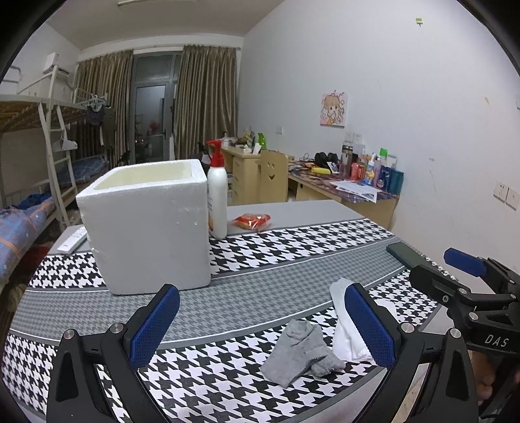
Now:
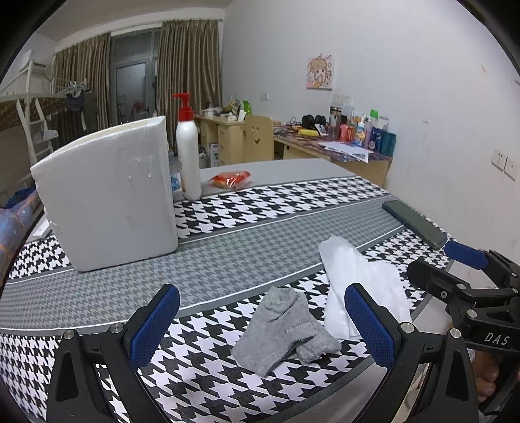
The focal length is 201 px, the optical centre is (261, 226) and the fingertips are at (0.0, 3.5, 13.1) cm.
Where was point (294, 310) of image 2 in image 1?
[312, 336]
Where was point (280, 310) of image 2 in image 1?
[300, 337]
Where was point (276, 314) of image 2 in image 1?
[296, 340]
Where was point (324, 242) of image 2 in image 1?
[334, 283]
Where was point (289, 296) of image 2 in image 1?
[306, 327]
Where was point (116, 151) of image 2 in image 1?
[168, 200]
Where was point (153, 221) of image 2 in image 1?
[194, 260]
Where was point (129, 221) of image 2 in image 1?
[170, 257]
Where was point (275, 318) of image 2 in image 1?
[296, 343]
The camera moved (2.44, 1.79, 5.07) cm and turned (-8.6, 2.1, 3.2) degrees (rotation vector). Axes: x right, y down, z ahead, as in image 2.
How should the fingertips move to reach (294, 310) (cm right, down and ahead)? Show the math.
In image 1: (312, 336)
Lens distortion: too large to triangulate
Depth ≈ 13.8 cm
Right of the camera ≈ 2.5 cm
Down from the camera ≈ 6.2 cm
Offset = (right, down, depth) - fingertips = (2.5, 6.2, 13.8) - (0.0, 3.5, 13.1) = (2.5, 2.7, 0.7) cm
Between the fingers? no
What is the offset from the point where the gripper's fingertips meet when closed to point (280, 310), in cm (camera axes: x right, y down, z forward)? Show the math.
In image 1: (300, 337)
Lens distortion: too large to triangulate
Depth ≈ 15.4 cm
Right of the camera ≈ 1.5 cm
Down from the camera ≈ 6.9 cm
Offset = (right, down, depth) - fingertips = (1.5, 6.9, 15.4) - (0.0, 3.5, 13.1) = (1.5, 3.4, 2.3) cm
Between the fingers? no
